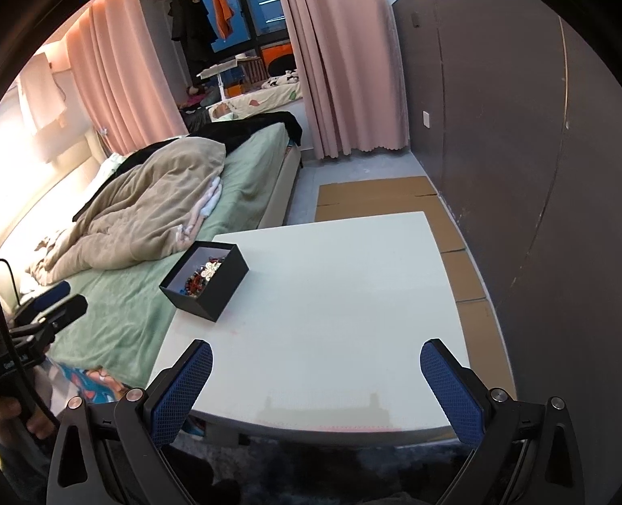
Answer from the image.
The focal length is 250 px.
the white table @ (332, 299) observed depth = 34.2 cm
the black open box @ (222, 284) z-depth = 36.6 cm
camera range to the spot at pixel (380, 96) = 138.9 cm
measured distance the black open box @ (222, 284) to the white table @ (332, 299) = 16.9 cm
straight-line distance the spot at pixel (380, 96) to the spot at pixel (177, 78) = 213.4 cm
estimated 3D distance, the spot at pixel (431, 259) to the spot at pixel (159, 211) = 65.9 cm
